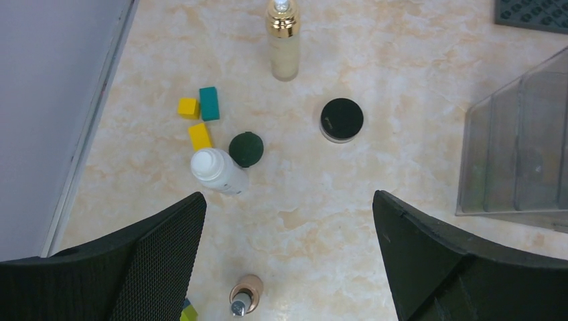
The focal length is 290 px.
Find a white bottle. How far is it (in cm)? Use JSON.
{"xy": [222, 176], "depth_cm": 29.6}
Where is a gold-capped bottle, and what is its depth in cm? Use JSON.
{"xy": [276, 13], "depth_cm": 32.2}
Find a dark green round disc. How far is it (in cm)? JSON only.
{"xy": [247, 146], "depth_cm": 43.0}
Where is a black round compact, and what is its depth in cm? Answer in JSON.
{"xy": [341, 113], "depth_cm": 41.8}
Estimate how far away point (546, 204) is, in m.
0.268
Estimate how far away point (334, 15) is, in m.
0.482
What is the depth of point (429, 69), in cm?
45.9
